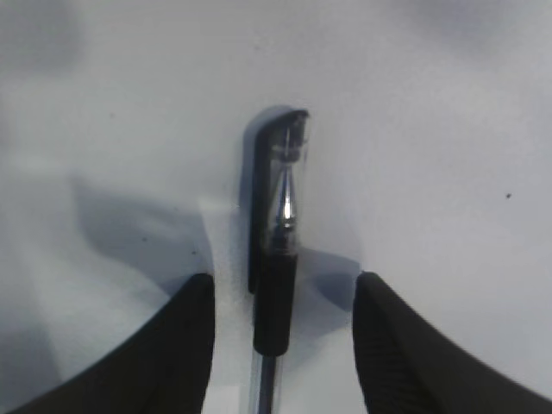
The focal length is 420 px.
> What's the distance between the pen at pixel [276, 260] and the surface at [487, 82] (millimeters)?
71 mm
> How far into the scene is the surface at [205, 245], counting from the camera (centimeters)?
11.5 cm
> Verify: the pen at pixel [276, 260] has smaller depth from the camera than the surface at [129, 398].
No
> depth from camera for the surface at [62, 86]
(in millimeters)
98 mm
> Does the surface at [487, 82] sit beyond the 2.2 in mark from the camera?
Yes
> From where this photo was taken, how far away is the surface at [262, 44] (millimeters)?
100 mm
